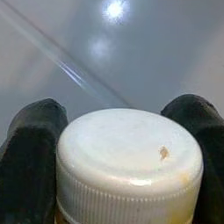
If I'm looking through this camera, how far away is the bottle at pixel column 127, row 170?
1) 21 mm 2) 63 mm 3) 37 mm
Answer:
2
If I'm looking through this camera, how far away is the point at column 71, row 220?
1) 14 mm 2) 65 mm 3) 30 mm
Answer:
2
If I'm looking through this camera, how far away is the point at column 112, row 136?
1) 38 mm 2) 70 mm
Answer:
2
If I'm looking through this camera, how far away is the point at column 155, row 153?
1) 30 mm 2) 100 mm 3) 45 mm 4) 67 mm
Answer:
4
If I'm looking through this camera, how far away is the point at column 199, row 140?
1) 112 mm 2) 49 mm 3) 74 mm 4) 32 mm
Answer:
3
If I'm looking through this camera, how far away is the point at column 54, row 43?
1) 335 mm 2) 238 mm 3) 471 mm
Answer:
2
